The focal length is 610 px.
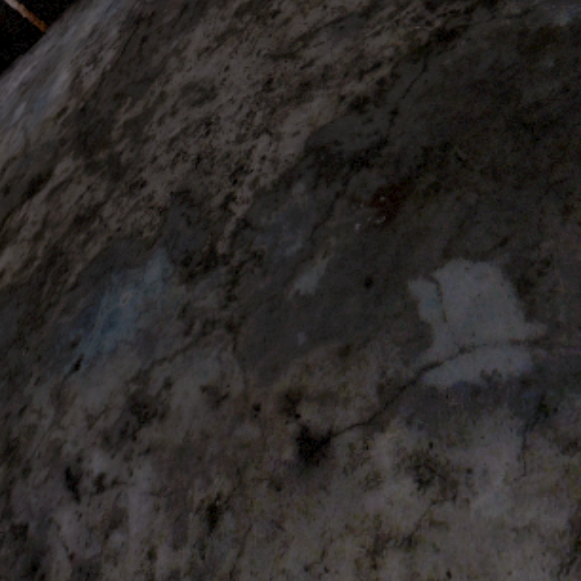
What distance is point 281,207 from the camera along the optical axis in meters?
2.54

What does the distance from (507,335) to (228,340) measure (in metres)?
1.03

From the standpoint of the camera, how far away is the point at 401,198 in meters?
2.15

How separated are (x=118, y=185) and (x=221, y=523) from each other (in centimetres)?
235

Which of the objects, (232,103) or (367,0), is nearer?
(367,0)

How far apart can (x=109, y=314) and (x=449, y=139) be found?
1824 mm

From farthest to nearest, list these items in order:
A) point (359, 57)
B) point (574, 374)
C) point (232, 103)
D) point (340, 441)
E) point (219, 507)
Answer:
point (232, 103) > point (359, 57) > point (219, 507) > point (340, 441) > point (574, 374)

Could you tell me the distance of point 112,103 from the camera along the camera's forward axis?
454 cm

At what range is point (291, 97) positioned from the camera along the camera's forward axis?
2893 millimetres

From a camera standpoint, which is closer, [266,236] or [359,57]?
[266,236]

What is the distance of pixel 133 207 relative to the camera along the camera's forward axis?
3417 mm

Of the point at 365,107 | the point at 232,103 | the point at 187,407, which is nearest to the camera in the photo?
the point at 187,407

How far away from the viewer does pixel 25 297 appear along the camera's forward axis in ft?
12.5

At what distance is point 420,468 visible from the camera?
5.60ft

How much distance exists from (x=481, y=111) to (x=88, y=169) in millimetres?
2967

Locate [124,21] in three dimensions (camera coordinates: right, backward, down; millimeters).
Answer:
(-1634, -5498, -2660)

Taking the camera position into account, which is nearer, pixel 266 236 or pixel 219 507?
pixel 219 507

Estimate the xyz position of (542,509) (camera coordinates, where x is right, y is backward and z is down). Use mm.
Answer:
(518, -1503, 446)

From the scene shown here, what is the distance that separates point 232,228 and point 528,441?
59.1 inches

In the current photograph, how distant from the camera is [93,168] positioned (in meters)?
4.12

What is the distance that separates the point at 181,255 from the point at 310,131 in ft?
2.74

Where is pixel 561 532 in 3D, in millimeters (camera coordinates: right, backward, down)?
(538, -1466, 477)

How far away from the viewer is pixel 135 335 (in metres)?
2.79
